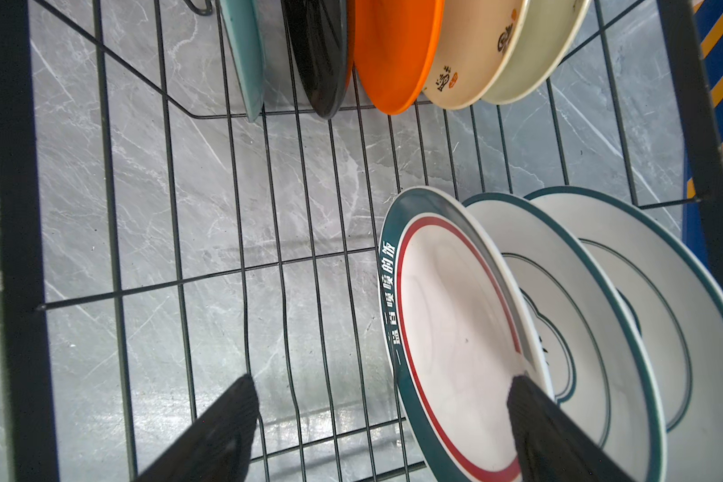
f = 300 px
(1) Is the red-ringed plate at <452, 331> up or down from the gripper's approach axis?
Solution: down
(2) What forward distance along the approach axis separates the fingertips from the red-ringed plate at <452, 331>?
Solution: 8.1 centimeters
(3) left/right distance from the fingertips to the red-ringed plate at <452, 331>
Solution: right by 4.4 centimeters
